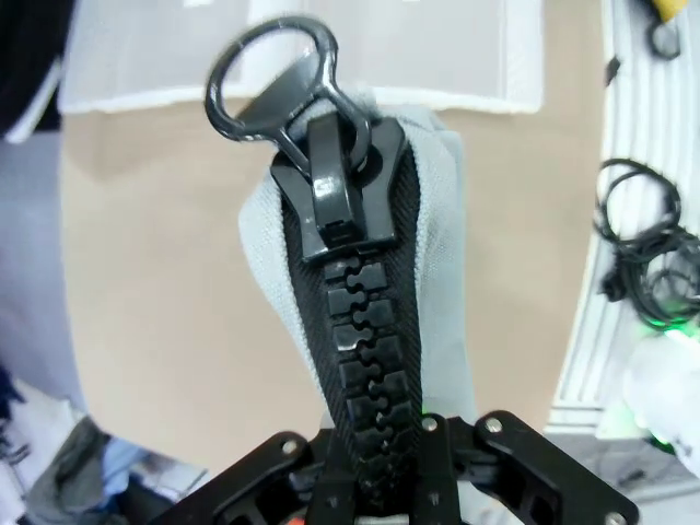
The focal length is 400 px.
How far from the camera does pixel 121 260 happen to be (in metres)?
0.40

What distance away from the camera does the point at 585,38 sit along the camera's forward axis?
0.930ft

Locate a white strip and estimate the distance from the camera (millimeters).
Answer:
[576, 377], 494 millimeters

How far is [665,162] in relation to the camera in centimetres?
41.2

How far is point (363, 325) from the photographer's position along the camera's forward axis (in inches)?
3.37

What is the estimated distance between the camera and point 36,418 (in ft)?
6.07

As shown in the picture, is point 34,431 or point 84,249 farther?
point 34,431

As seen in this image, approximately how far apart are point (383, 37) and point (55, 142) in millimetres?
1788

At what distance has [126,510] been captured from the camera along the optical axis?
1307mm

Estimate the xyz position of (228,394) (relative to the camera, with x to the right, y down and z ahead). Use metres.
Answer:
(-0.139, 0.142, 0.418)

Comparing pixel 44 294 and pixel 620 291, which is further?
pixel 44 294

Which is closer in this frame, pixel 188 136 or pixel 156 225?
pixel 188 136

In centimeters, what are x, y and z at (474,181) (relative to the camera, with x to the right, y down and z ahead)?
(10.8, -7.7, 33.2)

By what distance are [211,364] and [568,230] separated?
391 millimetres

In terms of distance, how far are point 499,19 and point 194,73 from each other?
297mm

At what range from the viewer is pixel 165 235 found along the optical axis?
15.22 inches

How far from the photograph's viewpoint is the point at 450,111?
0.32 m

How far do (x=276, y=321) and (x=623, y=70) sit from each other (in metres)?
0.54
